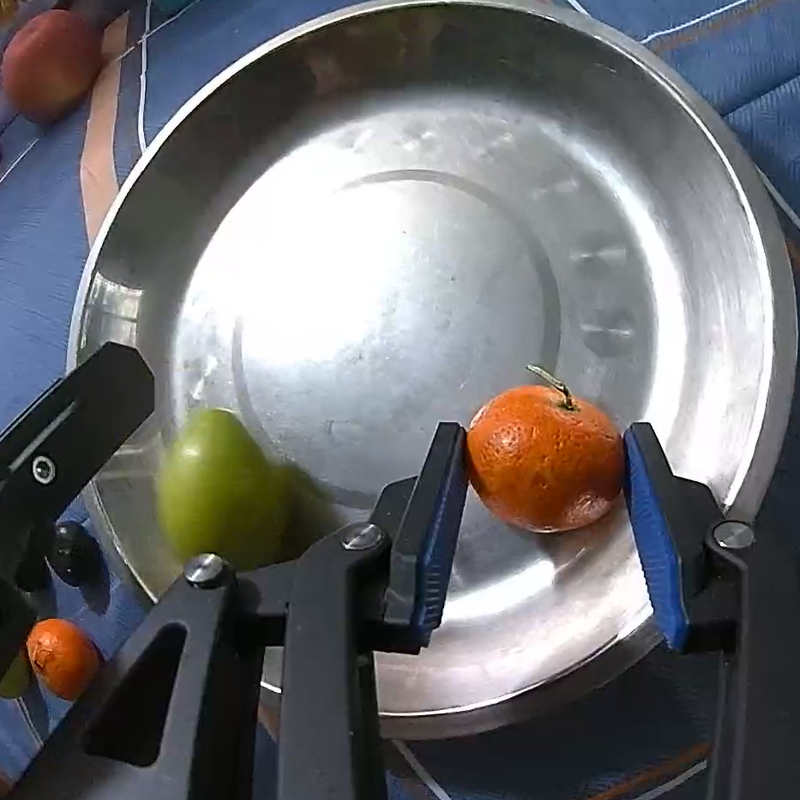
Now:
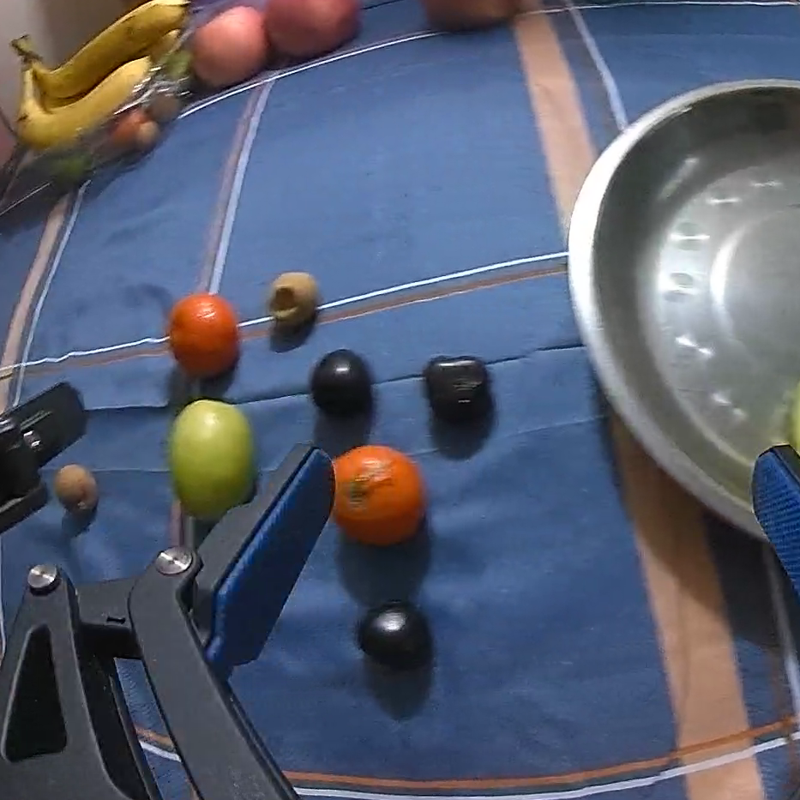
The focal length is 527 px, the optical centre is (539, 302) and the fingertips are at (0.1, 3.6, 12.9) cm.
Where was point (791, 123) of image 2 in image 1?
[322, 78]
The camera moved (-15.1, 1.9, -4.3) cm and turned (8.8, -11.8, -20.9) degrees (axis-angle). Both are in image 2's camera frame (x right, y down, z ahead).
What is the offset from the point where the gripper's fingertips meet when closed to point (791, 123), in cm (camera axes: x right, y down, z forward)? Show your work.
Same point in image 1: (322, 78)
Lens distortion: too large to triangulate
Depth by eye ≈ 24.3 cm
Right of the camera ≈ 13.3 cm
Down from the camera ≈ -9.4 cm
From the fingertips = (right, down, depth) - fingertips = (13.3, -9.4, 24.3) - (0.1, 3.6, 12.9) = (13.2, -13.0, 11.4) cm
Is that point where the fingertips would close? no
